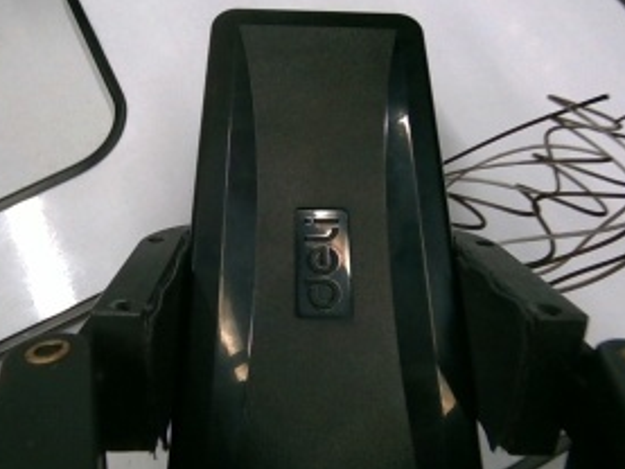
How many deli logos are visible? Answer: There is one deli logo visible.
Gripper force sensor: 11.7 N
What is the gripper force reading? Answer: 11.7 N
Could you work out the distance between pixel x=201, y=422 and the eraser seen at x=317, y=226 in centimetres? Answer: 3.3 centimeters
distance from camera to pixel x=170, y=89 in centimetres? Answer: 14.8 centimeters
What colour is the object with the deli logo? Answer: The object with the deli logo is black.
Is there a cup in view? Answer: No, there is no cup in view.
Give me the range from the camera to the eraser seen at x=317, y=226. Report lengths in centimetres. Answer: 7.7 centimeters
